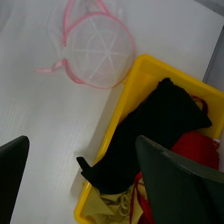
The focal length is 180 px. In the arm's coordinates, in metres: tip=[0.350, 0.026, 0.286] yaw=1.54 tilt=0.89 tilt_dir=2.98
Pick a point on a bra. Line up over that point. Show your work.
Bra: at (156, 126)
Spot straight below the gripper: (63, 122)
Gap right in the picture ~ 0.195 m
Gap up in the picture ~ -0.006 m
Picture right, in the arm's axes = (cos(yaw), sin(yaw)) = (cos(1.54), sin(1.54)) = (0.031, 1.000)
Picture up, in the arm's axes = (-sin(yaw), cos(yaw)) = (-1.000, 0.031)
Move = gap right * picture right + gap up * picture up = 0.195 * (0.031, 1.000) + (-0.006) * (-1.000, 0.031) = (0.012, 0.195) m
New position = tip + move = (0.350, 0.026) + (0.012, 0.195) = (0.362, 0.221) m
Length of the move = sqrt(0.012**2 + 0.195**2) = 0.195 m
Already lined up (within 0.02 m)? 0.195 >= 0.02, so no
